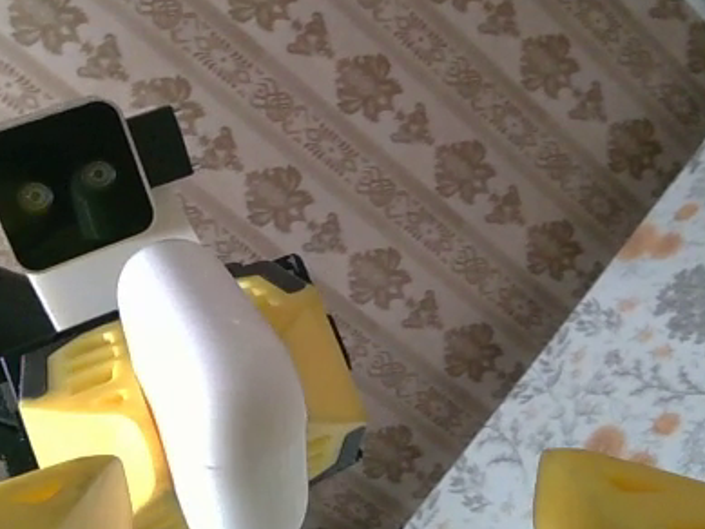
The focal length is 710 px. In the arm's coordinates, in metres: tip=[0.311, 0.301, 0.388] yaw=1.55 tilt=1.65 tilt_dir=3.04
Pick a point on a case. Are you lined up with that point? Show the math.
Case: at (214, 399)
Where the gripper would land if it went straight down: below the image
Gap right in the image: about -0.008 m
Gap up in the image: about 0.014 m
Image right, in the arm's axes = (cos(yaw), sin(yaw)) = (cos(1.55), sin(1.55)) = (0.021, 1.000)
Image up, in the arm's axes = (-sin(yaw), cos(yaw)) = (-1.000, 0.021)
Move = gap right * image right + gap up * image up = -0.008 * (0.021, 1.000) + 0.014 * (-1.000, 0.021) = (-0.014, -0.008) m
Goal = tip + move = (0.311, 0.301) + (-0.014, -0.008) = (0.297, 0.293) m
Distance to move = sqrt((-0.014)^2 + (-0.008)^2) = 0.016 m
Lined up (within 0.02 m)? 0.016 < 0.02, so yes
